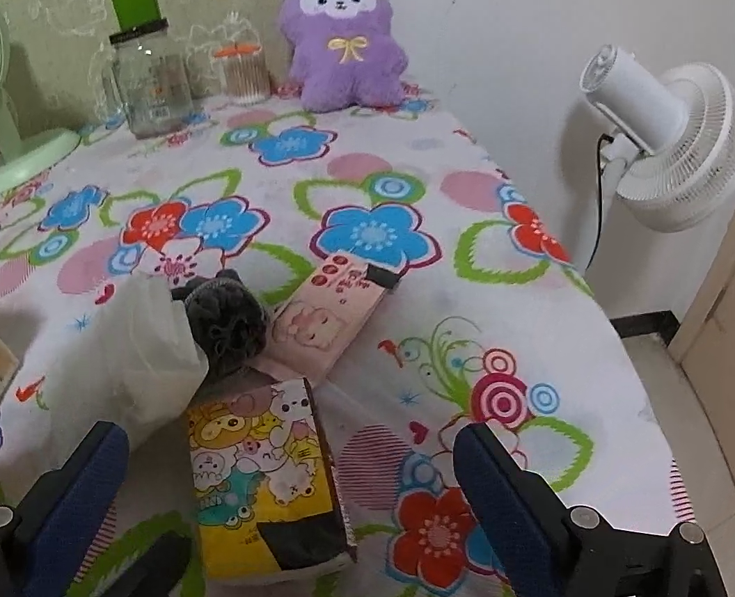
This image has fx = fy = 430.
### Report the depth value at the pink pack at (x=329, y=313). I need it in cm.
around 21.0 centimetres

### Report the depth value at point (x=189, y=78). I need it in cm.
around 52.3 centimetres

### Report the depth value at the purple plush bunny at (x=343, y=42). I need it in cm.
around 41.7 centimetres

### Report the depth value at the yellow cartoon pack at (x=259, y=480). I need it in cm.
around 13.3 centimetres

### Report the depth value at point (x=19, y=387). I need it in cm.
around 18.1 centimetres

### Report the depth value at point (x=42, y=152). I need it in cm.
around 41.6 centimetres

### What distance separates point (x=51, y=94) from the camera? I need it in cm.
around 47.5 centimetres

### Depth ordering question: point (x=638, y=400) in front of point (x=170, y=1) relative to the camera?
yes

